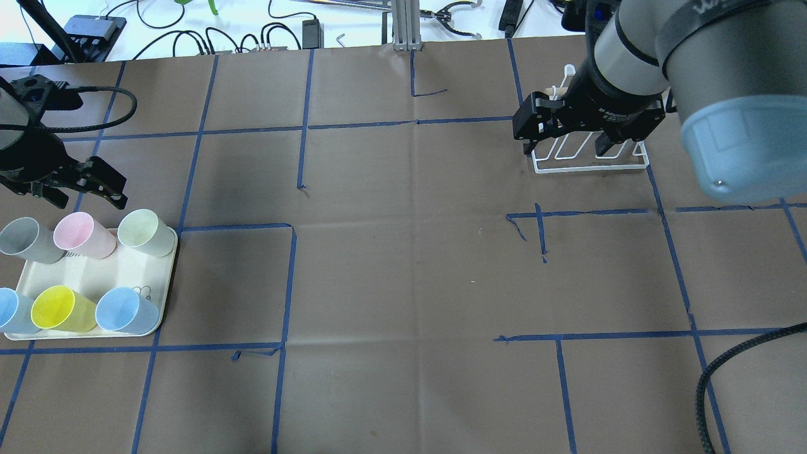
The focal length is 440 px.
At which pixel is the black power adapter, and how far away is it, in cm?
(313, 30), 121.6 cm
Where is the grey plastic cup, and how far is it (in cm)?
(23, 238), 85.6 cm
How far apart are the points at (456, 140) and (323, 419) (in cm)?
60.7
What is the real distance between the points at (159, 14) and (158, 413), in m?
1.126
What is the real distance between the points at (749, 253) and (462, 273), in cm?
54.0
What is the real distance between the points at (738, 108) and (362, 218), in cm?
70.7
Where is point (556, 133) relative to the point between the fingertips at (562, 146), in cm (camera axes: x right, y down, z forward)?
-3.0, -0.2, -6.7
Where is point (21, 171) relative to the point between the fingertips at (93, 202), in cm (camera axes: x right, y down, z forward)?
1.1, -3.0, -13.7
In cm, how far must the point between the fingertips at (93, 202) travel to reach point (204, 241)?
25.2
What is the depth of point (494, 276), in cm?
82.8
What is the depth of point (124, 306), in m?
0.809
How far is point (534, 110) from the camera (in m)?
0.456
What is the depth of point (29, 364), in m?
0.807
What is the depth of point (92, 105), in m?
1.058
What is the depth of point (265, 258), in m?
0.872
